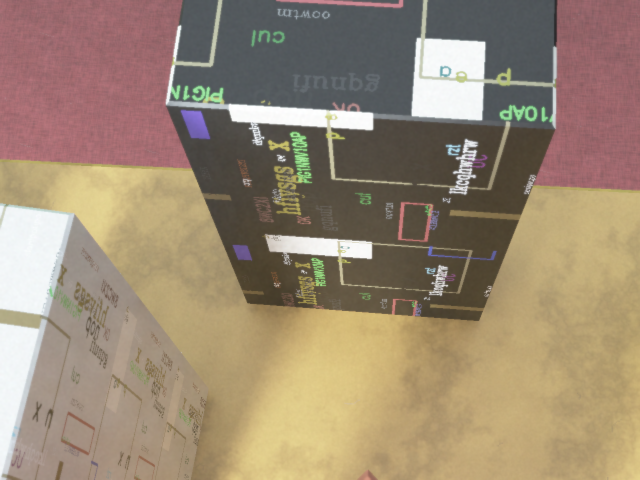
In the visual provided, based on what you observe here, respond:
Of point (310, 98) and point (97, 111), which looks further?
point (97, 111)

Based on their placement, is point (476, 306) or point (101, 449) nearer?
point (101, 449)

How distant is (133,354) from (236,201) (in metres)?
0.052

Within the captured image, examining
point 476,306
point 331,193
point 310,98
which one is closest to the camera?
point 310,98

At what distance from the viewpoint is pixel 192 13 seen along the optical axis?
9.30 inches

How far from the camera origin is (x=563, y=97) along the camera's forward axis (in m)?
1.371

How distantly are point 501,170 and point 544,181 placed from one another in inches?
43.92

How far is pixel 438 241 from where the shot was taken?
29.8cm

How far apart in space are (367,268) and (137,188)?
12.0 centimetres

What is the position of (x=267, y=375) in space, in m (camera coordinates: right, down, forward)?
(-0.020, 0.051, 0.374)

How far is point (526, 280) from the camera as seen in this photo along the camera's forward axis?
382mm

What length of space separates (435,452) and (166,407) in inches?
4.24

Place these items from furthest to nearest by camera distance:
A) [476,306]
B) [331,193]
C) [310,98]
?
[476,306]
[331,193]
[310,98]

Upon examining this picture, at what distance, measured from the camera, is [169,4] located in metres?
1.451

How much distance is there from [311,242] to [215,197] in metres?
0.041

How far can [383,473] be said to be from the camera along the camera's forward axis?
36.0 cm

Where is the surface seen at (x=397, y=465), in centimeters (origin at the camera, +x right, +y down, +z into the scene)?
(2.8, 8.2, 36.1)

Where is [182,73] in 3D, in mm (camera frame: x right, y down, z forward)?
(-32, -39, 231)

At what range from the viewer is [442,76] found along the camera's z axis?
0.227m

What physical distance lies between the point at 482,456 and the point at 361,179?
5.77 inches

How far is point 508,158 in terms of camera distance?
9.41 inches

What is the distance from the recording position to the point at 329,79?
228 millimetres

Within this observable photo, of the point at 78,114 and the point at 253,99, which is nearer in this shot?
the point at 253,99
